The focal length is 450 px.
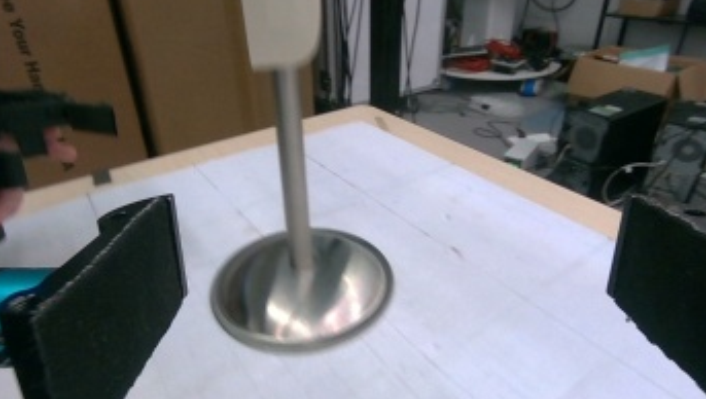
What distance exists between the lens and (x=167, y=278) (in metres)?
0.09

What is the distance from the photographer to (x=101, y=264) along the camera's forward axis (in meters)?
0.07

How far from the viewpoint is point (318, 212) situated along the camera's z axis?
1.514 ft

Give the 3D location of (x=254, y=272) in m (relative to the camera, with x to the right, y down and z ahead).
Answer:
(-0.082, 0.061, 0.373)

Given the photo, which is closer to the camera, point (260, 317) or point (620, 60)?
point (260, 317)

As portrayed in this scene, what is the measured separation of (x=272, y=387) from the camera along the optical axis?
280 millimetres

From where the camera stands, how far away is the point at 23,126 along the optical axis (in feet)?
1.09

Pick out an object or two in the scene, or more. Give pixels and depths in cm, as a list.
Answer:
- blade (280, 7): 26.0 cm

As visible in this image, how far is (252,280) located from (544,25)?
12.135 ft

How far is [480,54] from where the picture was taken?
302.6 centimetres

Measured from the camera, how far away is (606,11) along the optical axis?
2.87m

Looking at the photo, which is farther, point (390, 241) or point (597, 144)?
point (597, 144)

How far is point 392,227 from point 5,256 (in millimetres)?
362

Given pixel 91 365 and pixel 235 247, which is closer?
pixel 91 365

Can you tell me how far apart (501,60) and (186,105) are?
6.887ft

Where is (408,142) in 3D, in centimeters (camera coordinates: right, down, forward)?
(7.6, -7.7, 61.1)

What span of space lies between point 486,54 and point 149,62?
2.20 metres

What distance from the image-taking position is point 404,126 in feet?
2.27
